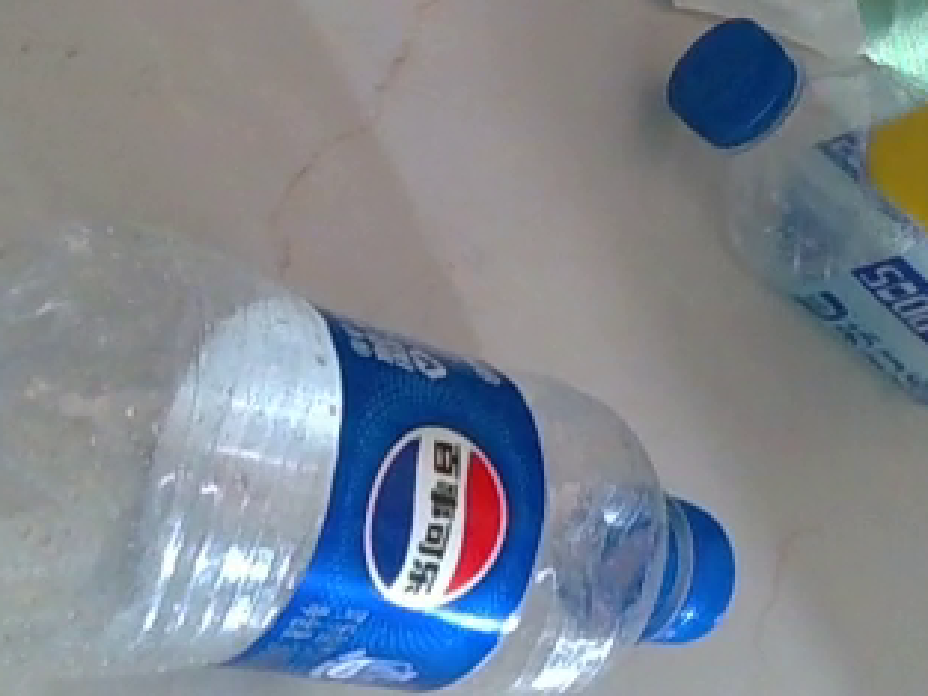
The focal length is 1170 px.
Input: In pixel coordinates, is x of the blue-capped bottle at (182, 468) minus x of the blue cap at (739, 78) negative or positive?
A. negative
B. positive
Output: A
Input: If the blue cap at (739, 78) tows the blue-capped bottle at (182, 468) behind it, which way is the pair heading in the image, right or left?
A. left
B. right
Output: B
